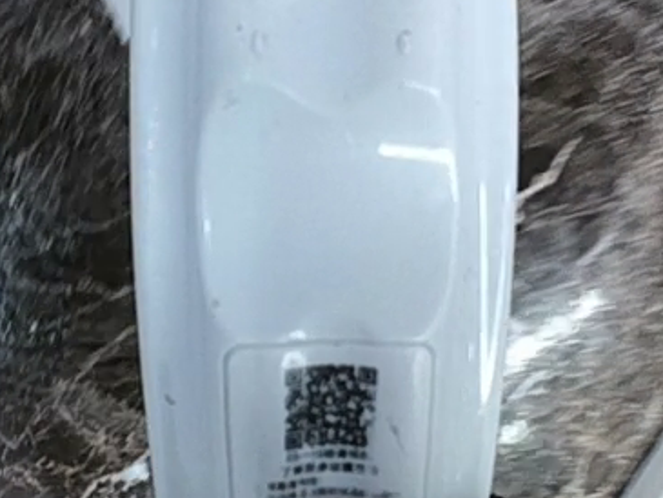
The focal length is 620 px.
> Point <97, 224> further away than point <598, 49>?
No
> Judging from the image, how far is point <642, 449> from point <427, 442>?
18.1 centimeters
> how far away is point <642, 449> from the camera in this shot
21.1 centimeters
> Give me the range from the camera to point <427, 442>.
7.4 centimeters
